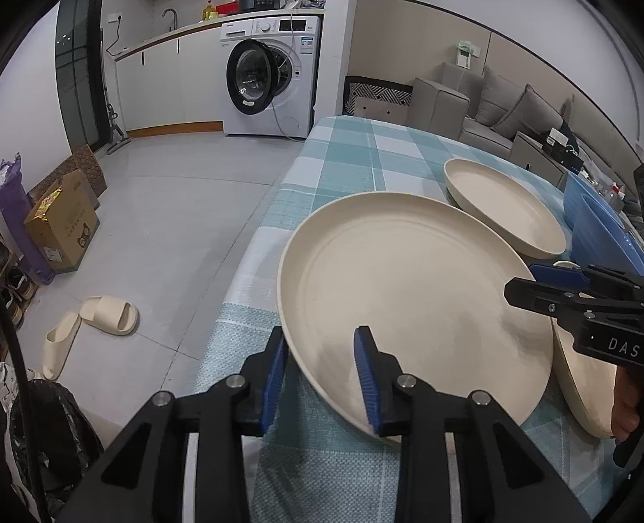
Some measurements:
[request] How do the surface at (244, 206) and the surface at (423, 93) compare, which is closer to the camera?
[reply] the surface at (244, 206)
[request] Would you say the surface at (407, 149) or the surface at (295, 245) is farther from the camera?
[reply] the surface at (407, 149)
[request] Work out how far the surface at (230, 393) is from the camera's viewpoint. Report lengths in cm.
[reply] 6.7 centimetres
